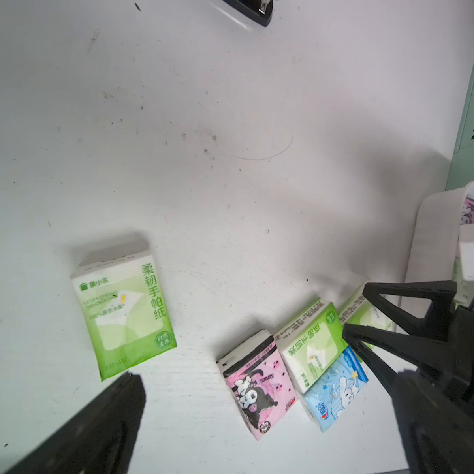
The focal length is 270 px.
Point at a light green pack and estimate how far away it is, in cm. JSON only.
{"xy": [118, 288], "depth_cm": 18.7}
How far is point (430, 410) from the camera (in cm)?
7.6
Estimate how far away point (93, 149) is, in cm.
20.4
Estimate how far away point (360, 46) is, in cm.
33.0
